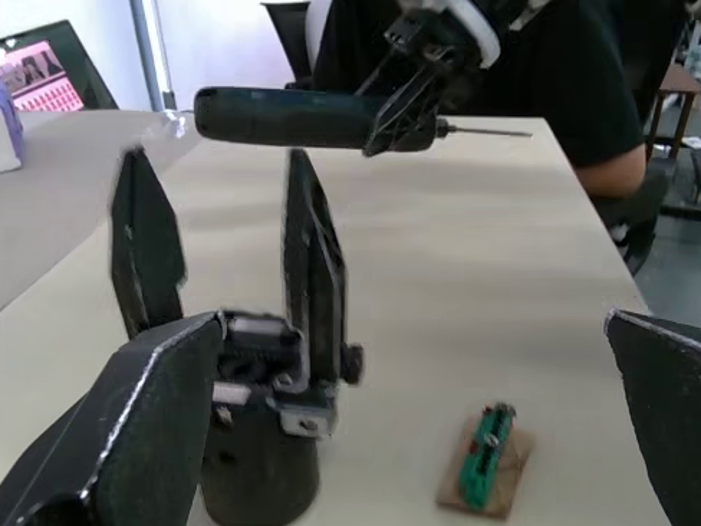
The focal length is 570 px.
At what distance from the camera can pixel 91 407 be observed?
0.220 ft

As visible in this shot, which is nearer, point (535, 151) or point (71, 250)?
point (71, 250)

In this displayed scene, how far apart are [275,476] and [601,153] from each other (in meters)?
0.753

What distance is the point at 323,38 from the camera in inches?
39.19

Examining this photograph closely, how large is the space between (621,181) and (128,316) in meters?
0.812

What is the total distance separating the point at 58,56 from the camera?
1005 millimetres

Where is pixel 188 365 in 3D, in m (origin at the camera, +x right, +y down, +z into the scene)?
(-0.024, 0.015, 0.083)

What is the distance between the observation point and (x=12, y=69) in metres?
0.921

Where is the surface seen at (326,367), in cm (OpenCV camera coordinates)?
(-0.7, 3.3, 18.0)

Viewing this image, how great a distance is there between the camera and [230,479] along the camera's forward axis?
186 mm

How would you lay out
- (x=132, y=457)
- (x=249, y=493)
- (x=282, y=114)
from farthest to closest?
(x=282, y=114) → (x=249, y=493) → (x=132, y=457)

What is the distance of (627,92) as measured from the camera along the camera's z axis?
80.0cm

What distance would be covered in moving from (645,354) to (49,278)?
1.280 ft

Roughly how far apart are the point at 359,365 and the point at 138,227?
8.7 centimetres

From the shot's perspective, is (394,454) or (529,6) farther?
(529,6)

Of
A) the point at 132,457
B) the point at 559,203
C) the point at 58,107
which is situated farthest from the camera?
the point at 58,107

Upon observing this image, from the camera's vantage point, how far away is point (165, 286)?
0.181 m

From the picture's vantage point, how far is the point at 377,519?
0.211 metres

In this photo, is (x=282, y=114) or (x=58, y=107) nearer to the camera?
(x=282, y=114)

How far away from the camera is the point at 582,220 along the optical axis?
440 mm

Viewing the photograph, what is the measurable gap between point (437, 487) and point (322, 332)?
9.5 cm

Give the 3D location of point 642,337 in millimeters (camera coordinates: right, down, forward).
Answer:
(45, 11, 85)
